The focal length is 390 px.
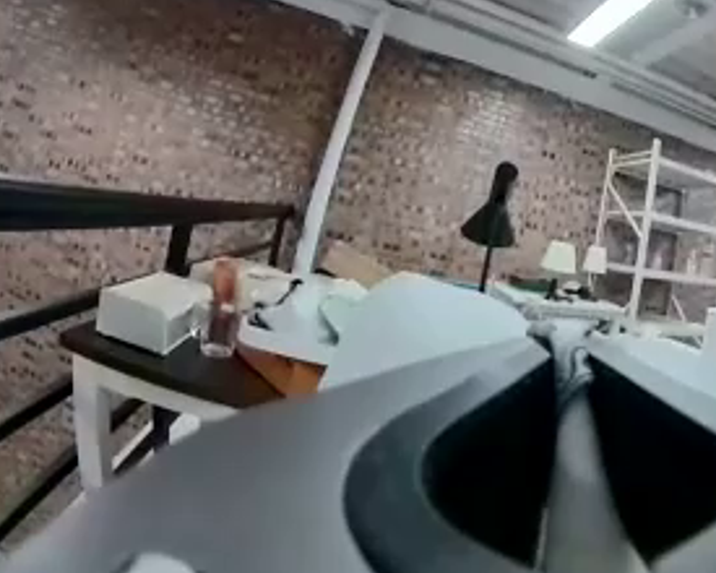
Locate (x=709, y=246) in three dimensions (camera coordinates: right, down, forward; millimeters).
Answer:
(2668, -121, 2306)

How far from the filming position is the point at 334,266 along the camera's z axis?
116.2 centimetres

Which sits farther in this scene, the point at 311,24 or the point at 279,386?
the point at 311,24

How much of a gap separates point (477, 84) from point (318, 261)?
1757 millimetres

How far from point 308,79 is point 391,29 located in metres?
0.72

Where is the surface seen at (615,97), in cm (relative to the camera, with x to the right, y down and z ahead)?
(208.4, -153.8, 256.7)

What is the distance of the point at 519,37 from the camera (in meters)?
2.26

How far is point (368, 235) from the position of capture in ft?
9.54

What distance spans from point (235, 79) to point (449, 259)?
2017mm

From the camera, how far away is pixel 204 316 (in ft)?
2.99

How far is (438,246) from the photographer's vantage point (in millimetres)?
2892

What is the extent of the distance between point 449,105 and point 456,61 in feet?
1.23

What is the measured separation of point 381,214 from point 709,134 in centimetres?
322.1

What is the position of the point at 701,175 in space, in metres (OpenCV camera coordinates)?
(2.442, -0.669, 2.065)

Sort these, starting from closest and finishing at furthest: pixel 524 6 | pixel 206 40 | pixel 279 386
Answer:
pixel 279 386
pixel 524 6
pixel 206 40

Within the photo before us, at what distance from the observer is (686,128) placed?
8.374 ft

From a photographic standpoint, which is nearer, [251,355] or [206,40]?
[251,355]

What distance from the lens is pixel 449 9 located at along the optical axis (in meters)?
2.27

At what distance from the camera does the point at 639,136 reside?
8.659 ft

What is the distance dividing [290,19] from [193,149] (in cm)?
116.1

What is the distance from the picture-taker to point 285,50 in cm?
275.3

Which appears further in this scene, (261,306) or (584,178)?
(584,178)

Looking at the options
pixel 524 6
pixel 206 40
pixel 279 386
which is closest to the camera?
pixel 279 386
